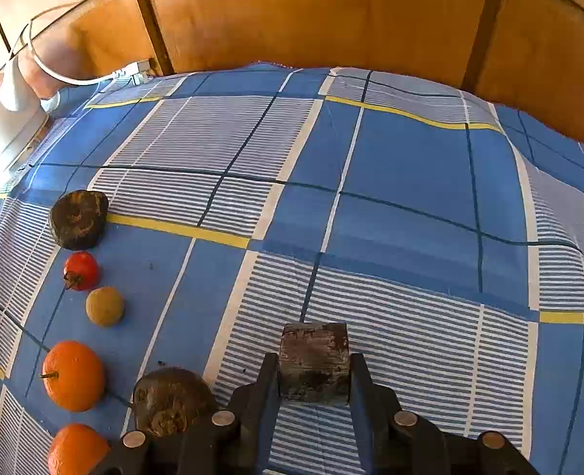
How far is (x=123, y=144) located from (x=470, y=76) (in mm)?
367

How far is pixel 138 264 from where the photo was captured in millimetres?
172

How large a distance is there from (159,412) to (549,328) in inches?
8.41

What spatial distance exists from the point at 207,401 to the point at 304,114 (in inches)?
8.52

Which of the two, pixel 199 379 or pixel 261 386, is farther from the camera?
pixel 199 379

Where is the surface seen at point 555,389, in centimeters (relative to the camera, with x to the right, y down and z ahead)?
(14.8, 7.8, 9.9)

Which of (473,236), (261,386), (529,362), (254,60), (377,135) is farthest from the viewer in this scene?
(254,60)

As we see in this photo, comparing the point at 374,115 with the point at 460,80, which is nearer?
the point at 374,115

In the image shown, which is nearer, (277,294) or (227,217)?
(277,294)

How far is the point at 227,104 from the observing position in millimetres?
256

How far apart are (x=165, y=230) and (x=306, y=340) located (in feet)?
0.40

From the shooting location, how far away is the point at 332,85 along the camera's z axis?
0.26 meters

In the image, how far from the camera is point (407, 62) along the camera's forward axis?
10.65 inches

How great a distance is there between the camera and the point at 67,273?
15.2 centimetres

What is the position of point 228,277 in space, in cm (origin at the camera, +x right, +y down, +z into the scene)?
(-3.5, 2.2, 16.1)

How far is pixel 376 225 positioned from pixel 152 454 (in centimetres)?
15.6

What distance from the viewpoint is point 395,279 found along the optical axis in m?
0.15

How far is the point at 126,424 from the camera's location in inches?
4.67

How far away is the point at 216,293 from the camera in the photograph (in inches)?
6.16

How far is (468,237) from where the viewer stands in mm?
160

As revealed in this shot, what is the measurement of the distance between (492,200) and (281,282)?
15.4 cm

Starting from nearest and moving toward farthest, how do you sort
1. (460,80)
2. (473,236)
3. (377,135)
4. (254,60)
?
(473,236) < (377,135) < (460,80) < (254,60)

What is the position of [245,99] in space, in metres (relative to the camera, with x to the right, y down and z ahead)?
(-0.045, -0.130, 0.257)
